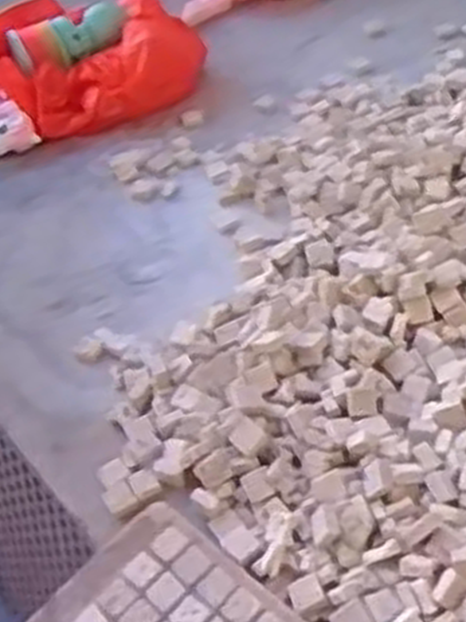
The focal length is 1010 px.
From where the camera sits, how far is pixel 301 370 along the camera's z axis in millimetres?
585

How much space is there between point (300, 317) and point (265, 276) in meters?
0.05

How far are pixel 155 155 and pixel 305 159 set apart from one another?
11.9 cm

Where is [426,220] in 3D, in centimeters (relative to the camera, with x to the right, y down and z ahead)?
(12.6, -5.9, 64.9)

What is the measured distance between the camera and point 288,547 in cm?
50.5

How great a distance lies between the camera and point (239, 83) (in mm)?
838

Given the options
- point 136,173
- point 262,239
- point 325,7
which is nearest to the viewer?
point 262,239

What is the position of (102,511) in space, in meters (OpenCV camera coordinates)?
(-0.068, 0.104, 0.544)

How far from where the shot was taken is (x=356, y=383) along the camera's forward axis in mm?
561

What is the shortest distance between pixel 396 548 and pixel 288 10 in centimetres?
58.6

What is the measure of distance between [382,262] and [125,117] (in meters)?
0.28

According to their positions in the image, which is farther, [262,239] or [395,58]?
[395,58]

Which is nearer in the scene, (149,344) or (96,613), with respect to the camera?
(96,613)

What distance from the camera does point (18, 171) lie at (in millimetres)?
775

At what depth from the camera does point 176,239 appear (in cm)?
70.1

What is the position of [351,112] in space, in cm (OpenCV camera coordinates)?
(9.3, -15.6, 77.7)

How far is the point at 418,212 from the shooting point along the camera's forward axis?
65.6 cm

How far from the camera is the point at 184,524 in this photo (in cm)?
53.0

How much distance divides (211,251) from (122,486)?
194mm

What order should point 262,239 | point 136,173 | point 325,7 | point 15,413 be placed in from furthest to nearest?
point 325,7 → point 136,173 → point 262,239 → point 15,413

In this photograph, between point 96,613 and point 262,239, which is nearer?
point 96,613

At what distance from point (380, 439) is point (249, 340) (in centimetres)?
10.6

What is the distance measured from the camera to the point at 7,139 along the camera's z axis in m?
0.77
